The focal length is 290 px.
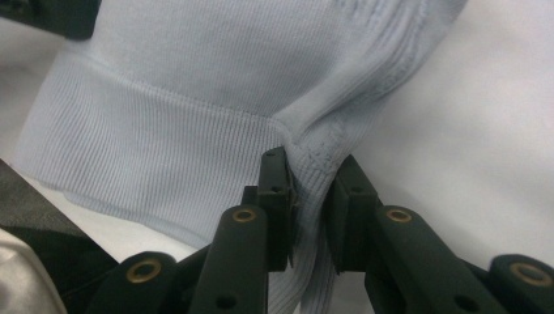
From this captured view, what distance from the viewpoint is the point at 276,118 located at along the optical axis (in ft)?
0.392

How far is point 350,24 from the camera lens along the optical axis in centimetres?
11.1

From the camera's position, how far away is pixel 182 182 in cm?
11.8

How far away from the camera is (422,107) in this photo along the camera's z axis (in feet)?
0.420

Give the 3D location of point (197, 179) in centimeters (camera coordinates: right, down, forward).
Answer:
(-3.3, 1.0, 11.8)

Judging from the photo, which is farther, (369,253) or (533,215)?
(533,215)

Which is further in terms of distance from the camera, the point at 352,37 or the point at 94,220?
the point at 94,220

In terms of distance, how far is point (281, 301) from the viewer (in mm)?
91

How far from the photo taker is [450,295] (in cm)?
4.7

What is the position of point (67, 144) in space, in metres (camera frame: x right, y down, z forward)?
(-0.094, -0.005, 0.127)

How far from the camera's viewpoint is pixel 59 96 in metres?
0.133

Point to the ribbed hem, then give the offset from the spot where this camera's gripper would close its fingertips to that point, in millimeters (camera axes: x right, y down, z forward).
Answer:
(157, 143), offset (-60, -12, 10)

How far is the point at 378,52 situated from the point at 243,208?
0.231 ft

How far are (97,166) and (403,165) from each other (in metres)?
0.133

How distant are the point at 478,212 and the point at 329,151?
0.069 meters

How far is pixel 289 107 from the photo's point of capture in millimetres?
117

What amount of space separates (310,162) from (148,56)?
89 mm

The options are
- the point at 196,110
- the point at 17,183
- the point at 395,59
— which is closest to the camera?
the point at 395,59
